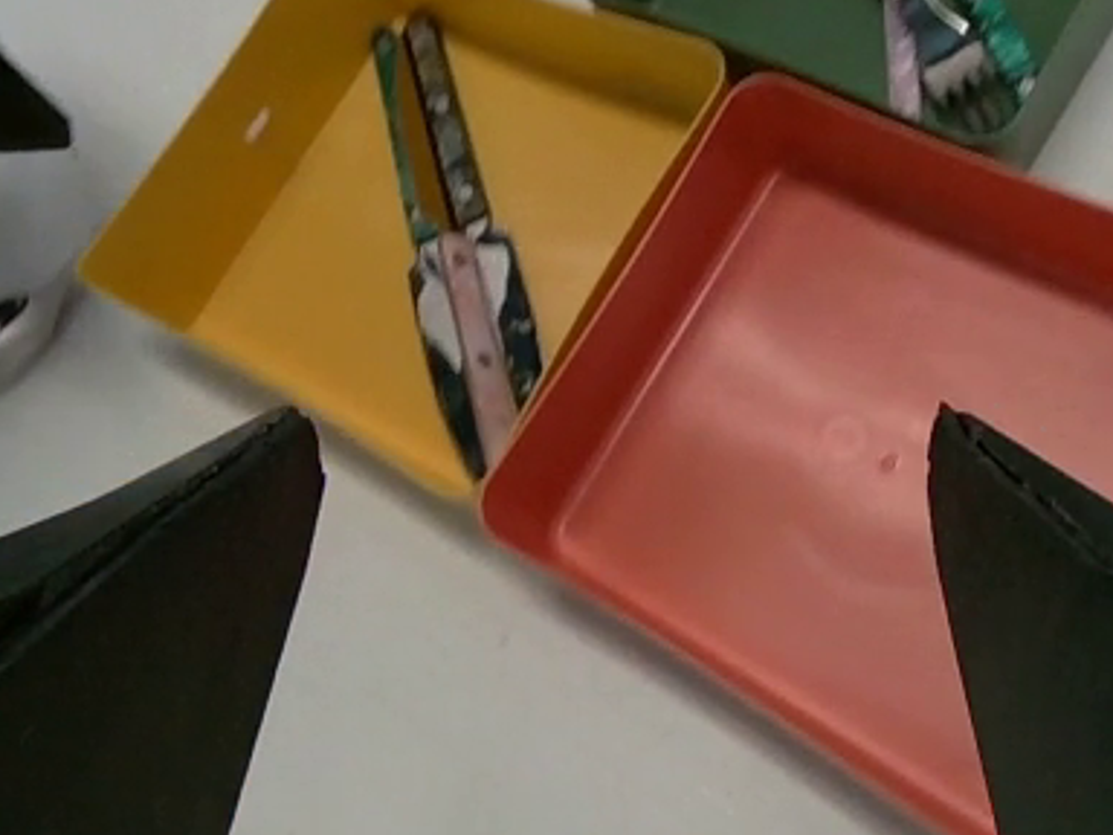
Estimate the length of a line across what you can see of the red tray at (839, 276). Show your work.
True size ≈ 19.1 cm
Edges: (731, 681), (1047, 188)
Size in pixels = √((1047 - 731)² + (681 - 188)²) = 586 px
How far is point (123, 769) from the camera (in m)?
0.096
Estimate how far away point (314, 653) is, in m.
0.424
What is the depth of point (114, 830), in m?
0.095
